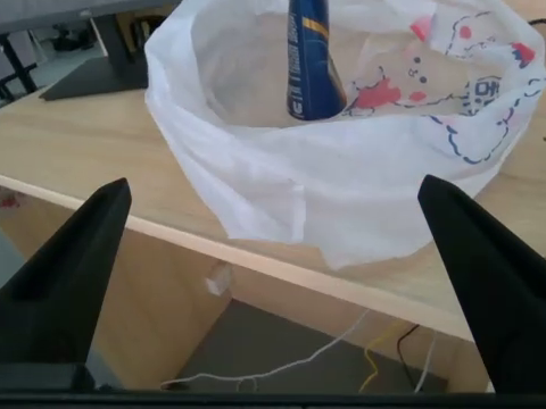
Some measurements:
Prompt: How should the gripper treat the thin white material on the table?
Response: Gently, so it doesn't tear

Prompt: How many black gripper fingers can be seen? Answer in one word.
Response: Two

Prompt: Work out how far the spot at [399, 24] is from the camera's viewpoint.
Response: roughly 38.2 centimeters

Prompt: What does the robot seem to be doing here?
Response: Bagging or unbagging an item

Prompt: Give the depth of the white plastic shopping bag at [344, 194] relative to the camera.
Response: roughly 23.6 centimeters

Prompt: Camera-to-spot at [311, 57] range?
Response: roughly 30.6 centimeters

